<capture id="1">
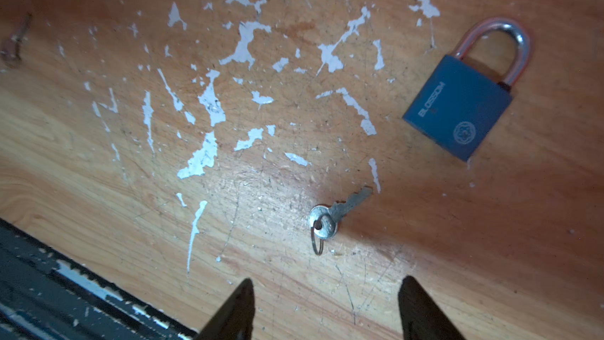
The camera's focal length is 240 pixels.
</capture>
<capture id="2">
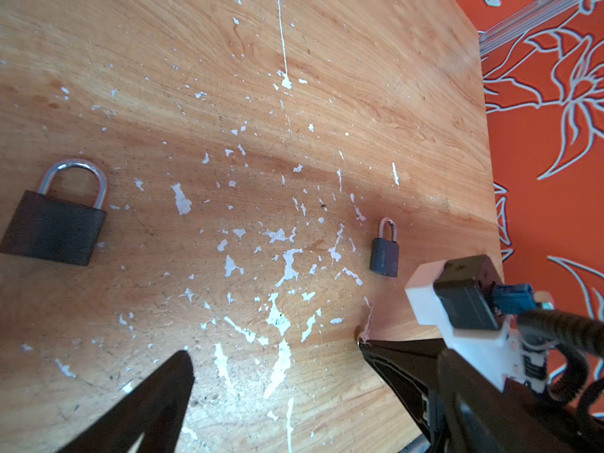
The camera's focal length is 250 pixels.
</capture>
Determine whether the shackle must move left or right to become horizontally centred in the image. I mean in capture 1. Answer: left
